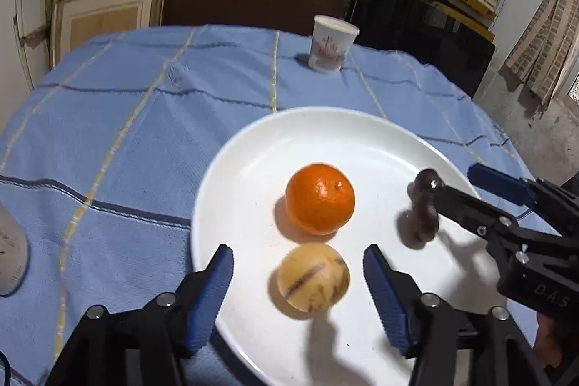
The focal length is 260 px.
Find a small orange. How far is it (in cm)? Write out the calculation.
Pixel: (318, 192)
Opposite edges: (319, 163), (319, 235)
Size in pixels = 235 − 163 = 72 px
True size ≈ 4.5 cm
Distance from the camera = focal length × true size / size in pixels = 260 × 4.5 / 72 = 16.2 cm
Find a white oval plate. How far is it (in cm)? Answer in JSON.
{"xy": [339, 367], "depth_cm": 12.0}
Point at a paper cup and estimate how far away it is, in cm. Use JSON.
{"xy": [334, 36], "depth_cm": 32.6}
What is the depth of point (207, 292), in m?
0.083
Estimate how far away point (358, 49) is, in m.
0.503
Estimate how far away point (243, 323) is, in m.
0.113
